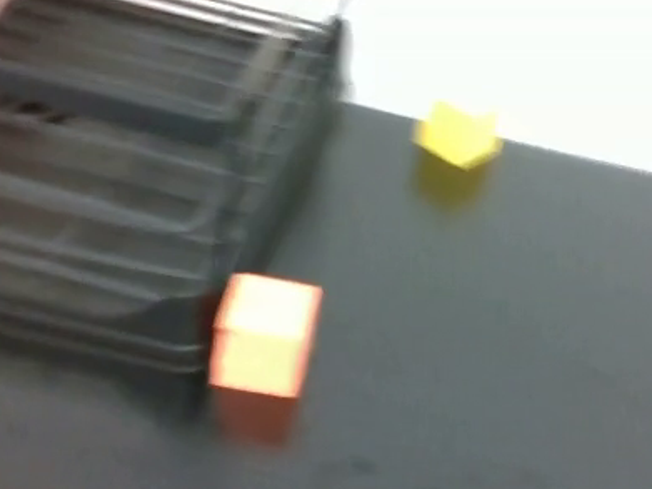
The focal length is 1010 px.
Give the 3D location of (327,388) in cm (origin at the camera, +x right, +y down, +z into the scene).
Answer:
(0.1, 6.5, 45.4)

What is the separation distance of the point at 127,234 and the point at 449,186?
0.194 meters

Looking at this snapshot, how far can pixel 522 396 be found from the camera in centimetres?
46.6

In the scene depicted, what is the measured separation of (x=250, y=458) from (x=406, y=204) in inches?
8.18

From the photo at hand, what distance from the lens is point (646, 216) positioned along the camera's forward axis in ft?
1.968

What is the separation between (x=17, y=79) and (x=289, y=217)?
0.654 feet

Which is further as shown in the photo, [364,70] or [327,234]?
[364,70]

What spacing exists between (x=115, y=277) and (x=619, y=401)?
24.3cm

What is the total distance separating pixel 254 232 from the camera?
19.91 inches

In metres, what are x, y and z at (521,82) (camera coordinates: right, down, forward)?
(0.129, -0.107, 0.667)

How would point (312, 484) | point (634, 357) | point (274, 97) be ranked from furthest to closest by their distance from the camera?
point (274, 97)
point (634, 357)
point (312, 484)

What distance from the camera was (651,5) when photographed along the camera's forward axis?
623 millimetres

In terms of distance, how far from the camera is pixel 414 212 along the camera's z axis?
22.42 inches

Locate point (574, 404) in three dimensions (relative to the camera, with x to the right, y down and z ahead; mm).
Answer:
(117, 75, 466)

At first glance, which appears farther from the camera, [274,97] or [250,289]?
[274,97]

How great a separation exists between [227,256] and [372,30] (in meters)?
0.260

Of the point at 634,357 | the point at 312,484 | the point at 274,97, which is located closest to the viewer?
the point at 312,484

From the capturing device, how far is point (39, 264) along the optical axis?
0.469 meters

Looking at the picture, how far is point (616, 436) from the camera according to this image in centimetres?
45.3

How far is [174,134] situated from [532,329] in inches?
8.67

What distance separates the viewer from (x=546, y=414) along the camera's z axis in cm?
45.9

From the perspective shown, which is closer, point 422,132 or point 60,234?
point 60,234

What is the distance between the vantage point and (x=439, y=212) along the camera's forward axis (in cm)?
57.3
